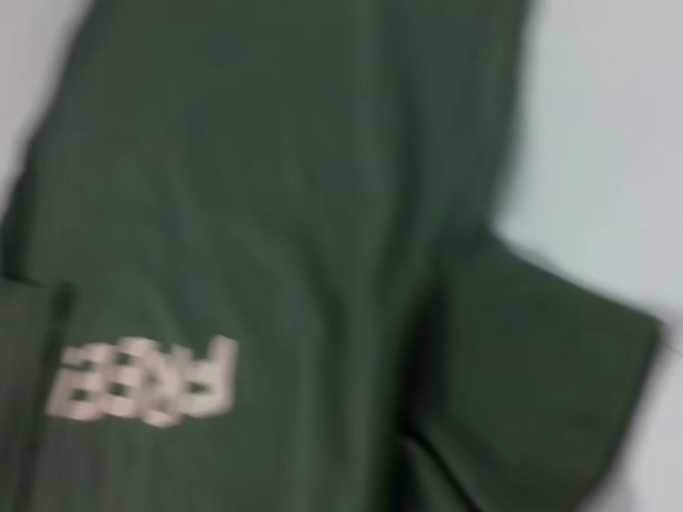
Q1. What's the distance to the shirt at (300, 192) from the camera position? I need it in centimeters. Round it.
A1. 42

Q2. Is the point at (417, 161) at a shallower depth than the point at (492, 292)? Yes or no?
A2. No.

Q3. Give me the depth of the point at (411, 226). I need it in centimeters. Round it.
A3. 35

